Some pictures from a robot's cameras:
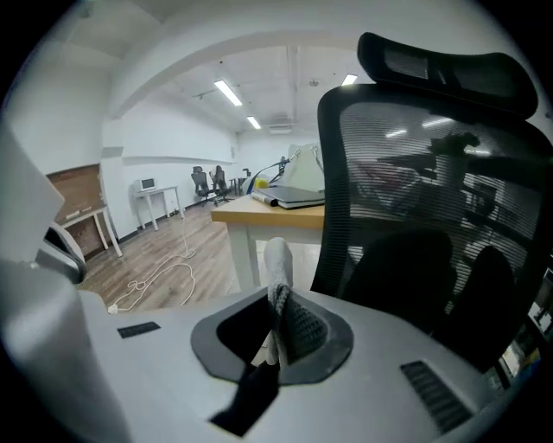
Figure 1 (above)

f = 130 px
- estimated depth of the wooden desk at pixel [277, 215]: 9.2 in
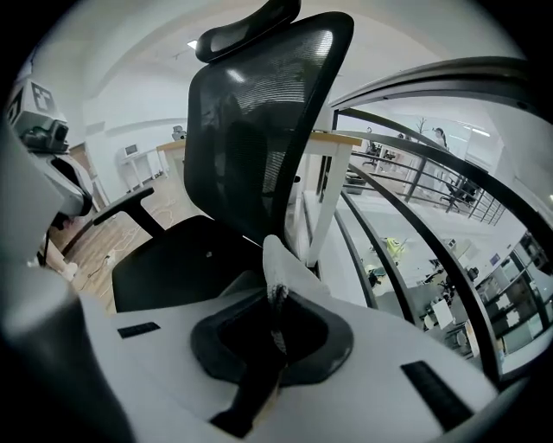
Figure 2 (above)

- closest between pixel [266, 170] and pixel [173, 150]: Pixel [266, 170]
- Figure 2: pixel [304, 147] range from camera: 6.9 in
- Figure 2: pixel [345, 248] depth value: 30.0 in
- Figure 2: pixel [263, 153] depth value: 8.7 in
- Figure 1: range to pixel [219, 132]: 163.8 in
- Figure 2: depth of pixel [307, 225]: 43.5 in
